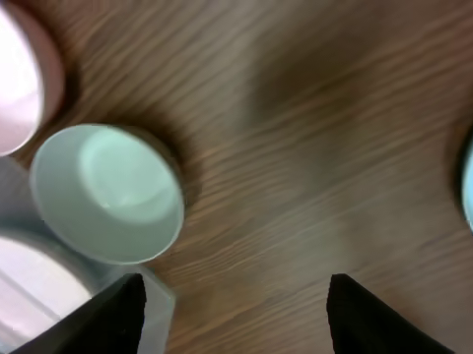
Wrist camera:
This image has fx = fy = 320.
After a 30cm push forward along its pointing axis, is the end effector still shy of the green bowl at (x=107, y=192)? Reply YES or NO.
NO
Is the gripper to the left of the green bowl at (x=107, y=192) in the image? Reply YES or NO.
NO
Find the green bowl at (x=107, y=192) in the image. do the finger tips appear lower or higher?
lower
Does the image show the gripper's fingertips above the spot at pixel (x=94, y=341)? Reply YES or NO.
YES
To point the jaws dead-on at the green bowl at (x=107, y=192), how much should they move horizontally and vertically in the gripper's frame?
left by 11.4cm, down by 6.4cm
